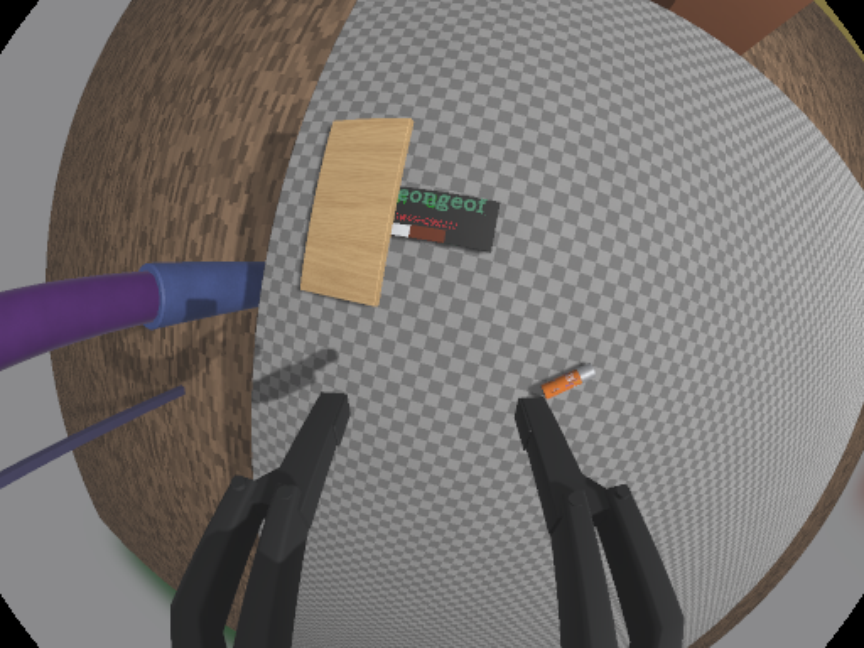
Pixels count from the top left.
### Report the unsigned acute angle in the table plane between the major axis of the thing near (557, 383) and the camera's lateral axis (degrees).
26°

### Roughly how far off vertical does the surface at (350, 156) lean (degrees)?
82°

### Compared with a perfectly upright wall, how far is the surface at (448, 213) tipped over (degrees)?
90°

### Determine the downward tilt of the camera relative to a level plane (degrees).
78°

